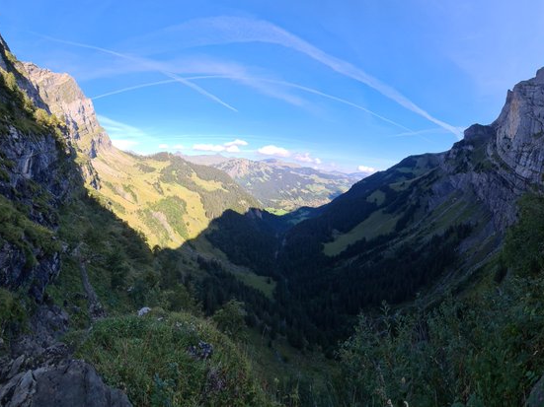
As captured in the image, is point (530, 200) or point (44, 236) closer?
point (530, 200)

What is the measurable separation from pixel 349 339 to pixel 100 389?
7186 millimetres

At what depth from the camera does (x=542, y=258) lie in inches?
789

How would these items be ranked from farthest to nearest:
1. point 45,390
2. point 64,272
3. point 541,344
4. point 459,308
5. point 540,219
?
point 64,272, point 540,219, point 459,308, point 45,390, point 541,344

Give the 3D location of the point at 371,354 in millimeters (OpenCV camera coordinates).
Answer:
(3033, 4508, 9094)

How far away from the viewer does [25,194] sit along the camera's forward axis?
39941 mm

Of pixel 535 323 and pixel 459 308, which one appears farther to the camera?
pixel 459 308

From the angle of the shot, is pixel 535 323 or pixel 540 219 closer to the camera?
pixel 535 323

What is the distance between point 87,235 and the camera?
69.9m

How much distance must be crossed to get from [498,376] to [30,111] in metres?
92.0

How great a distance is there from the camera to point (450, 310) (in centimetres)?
960

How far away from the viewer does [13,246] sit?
23.8 m

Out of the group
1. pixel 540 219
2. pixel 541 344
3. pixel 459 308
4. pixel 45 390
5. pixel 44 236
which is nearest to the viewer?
pixel 541 344

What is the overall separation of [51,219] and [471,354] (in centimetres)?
5120

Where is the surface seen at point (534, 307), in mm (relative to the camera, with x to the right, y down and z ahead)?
(6625, 2628, 7245)

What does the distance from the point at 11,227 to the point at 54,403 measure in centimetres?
2165

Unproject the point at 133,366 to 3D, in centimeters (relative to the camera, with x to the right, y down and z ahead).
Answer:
(-405, 488, 984)

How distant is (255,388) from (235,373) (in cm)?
91

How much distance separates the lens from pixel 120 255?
207 feet

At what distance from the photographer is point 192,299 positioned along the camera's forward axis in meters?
68.0

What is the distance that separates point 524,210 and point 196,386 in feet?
103

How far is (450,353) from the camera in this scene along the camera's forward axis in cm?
757

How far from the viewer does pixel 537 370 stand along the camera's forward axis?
6329 millimetres
